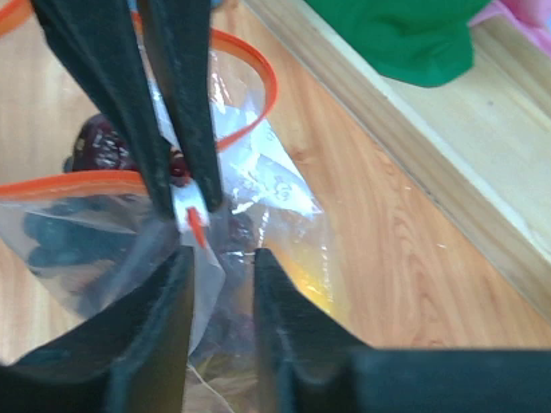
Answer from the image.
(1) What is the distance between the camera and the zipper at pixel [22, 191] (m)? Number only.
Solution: 0.178
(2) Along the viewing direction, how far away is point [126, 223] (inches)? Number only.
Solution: 7.5
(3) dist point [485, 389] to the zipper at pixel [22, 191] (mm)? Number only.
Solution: 177
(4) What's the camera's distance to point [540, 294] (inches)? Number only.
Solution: 18.7
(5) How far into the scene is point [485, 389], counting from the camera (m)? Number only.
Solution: 0.033
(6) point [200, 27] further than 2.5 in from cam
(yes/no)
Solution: yes
